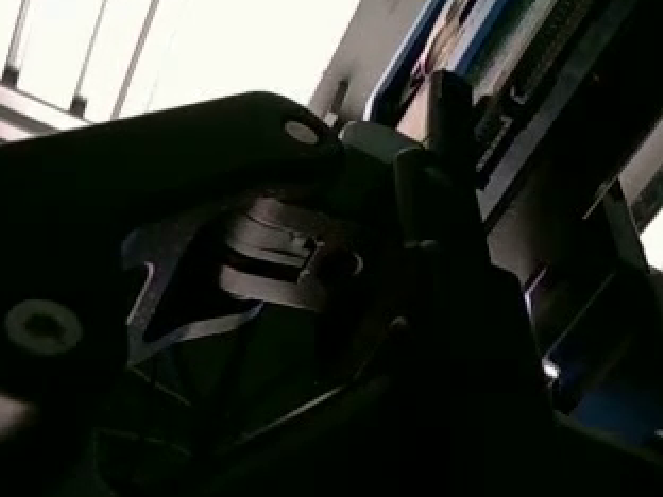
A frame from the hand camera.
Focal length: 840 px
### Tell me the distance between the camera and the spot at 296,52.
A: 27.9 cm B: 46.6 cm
B

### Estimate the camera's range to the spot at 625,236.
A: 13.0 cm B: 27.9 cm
A

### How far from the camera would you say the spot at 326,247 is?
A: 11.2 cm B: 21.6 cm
A

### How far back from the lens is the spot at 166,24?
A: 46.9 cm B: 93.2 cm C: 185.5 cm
A

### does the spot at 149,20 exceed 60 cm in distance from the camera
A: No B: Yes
A

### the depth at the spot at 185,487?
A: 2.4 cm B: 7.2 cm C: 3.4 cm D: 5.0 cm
B

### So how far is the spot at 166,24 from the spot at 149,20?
0.9 cm.

